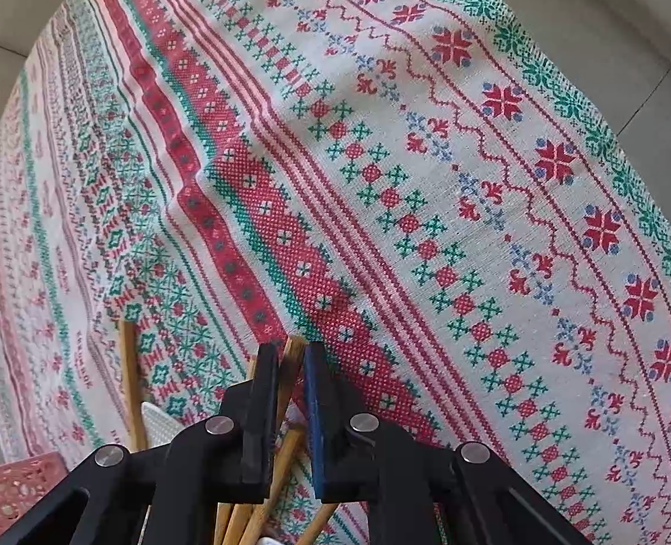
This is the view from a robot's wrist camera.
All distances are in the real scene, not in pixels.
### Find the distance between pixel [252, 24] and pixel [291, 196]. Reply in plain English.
Going straight from pixel [252, 24] to pixel [291, 196] covers 10.5 centimeters.

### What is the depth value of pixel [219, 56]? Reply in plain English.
The camera sees pixel [219, 56] at a depth of 16.0 centimeters.

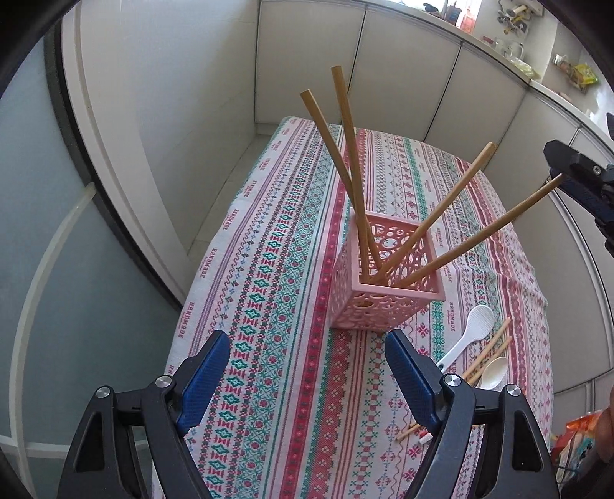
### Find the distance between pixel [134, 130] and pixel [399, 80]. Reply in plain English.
Going straight from pixel [134, 130] to pixel [399, 80] covers 98.1 centimeters.

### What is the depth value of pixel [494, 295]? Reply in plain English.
The camera sees pixel [494, 295] at a depth of 29.3 centimeters.

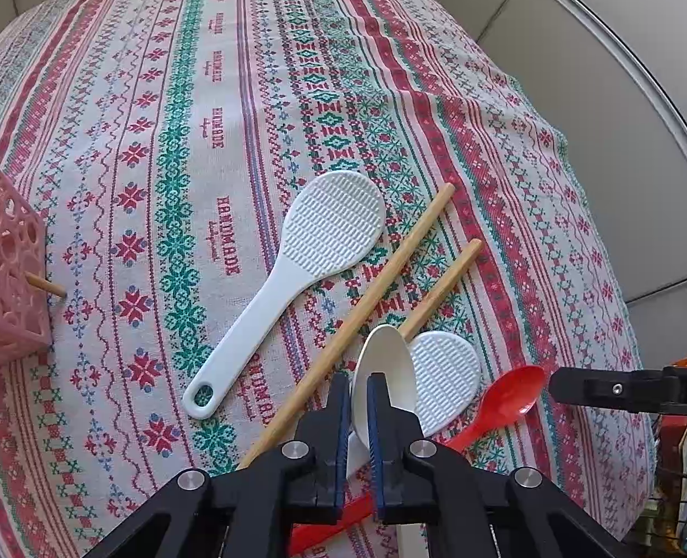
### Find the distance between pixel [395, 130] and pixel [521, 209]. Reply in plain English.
Going straight from pixel [395, 130] to pixel [521, 209] covers 10.2 centimeters.

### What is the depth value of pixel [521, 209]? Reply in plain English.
The camera sees pixel [521, 209] at a depth of 21.0 centimeters.

